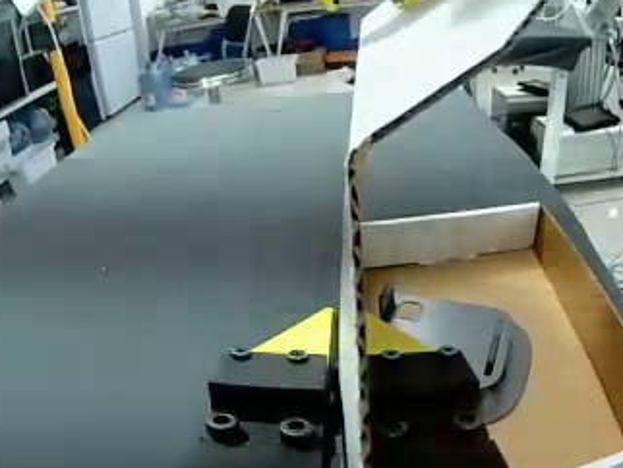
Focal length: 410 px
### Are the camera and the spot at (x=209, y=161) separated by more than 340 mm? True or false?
true

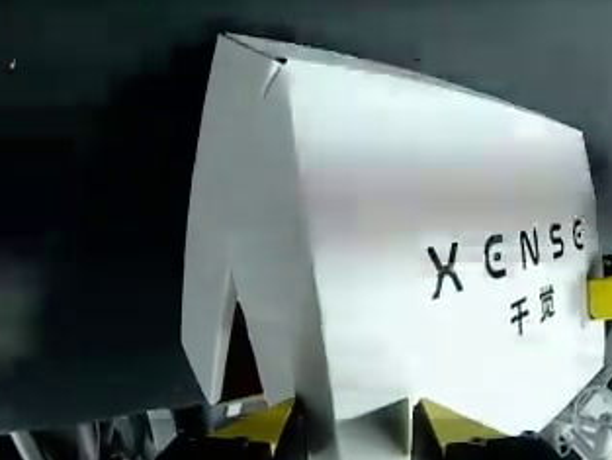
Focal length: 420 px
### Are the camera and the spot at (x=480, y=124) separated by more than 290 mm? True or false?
false

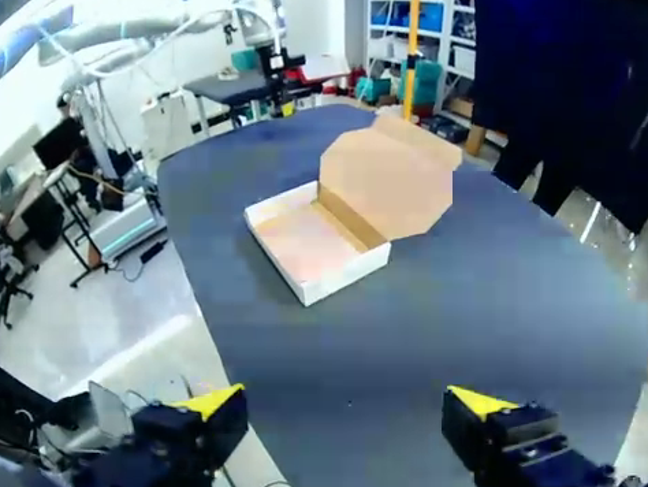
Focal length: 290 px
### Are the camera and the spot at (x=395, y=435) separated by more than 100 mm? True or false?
true

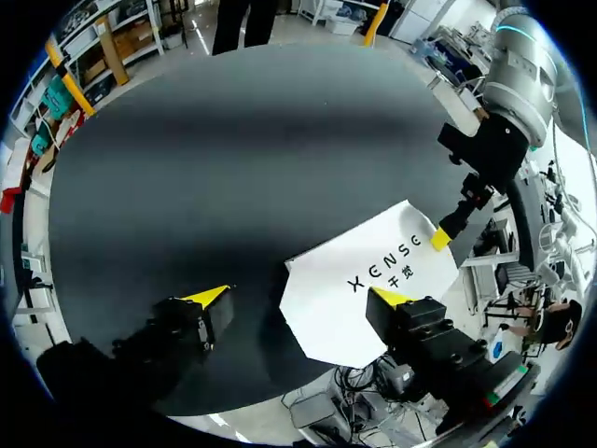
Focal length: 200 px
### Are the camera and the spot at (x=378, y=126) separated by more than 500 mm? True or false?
false

